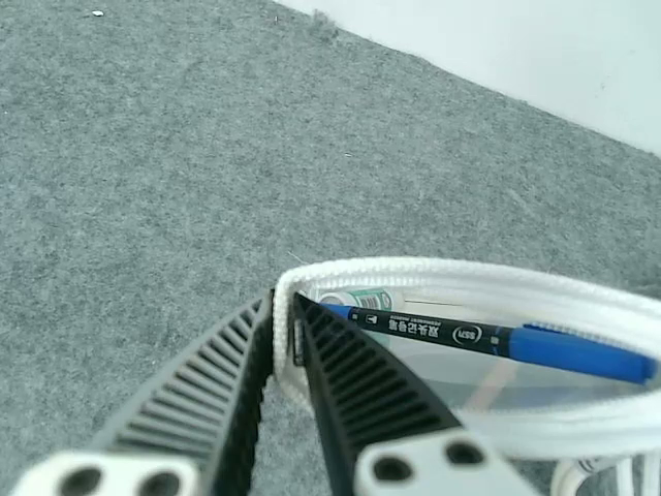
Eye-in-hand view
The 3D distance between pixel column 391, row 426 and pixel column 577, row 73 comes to fifty-one centimetres.
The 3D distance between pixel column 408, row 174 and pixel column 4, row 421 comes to thirty-seven centimetres.
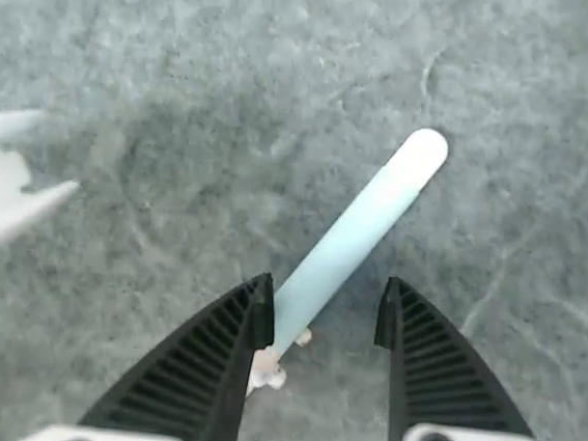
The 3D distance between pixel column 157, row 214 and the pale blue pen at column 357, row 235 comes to seven centimetres.
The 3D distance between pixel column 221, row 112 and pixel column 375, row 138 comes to five centimetres.
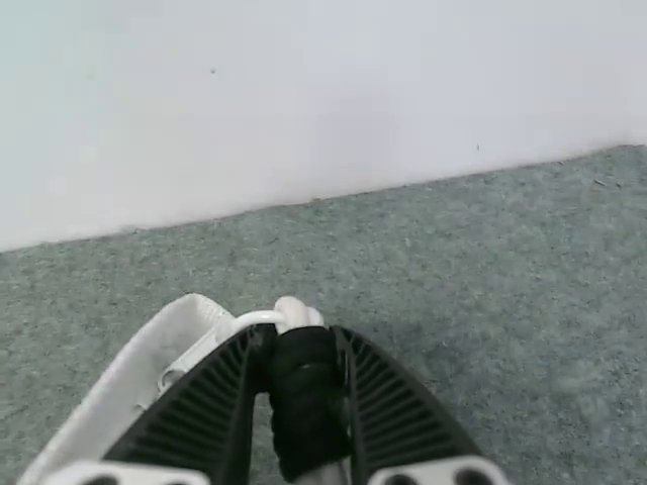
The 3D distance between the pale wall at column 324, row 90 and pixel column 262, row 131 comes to six centimetres.
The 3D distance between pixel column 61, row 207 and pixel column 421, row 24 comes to thirty-three centimetres.
